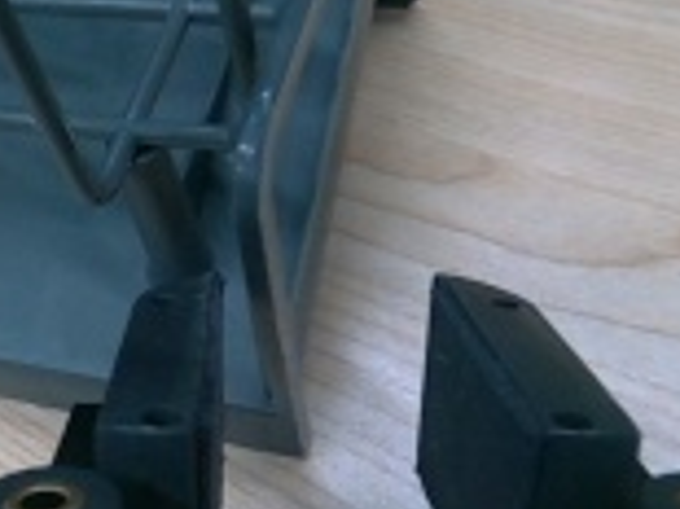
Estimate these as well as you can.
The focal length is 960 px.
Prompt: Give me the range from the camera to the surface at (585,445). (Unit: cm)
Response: approximately 7.5 cm

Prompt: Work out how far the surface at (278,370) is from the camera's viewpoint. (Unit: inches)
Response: approximately 3.9 in

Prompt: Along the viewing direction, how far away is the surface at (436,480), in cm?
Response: approximately 10.1 cm

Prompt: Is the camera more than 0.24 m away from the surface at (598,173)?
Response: no

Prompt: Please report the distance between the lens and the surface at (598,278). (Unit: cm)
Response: approximately 15.0 cm

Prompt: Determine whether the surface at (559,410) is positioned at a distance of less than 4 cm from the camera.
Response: no

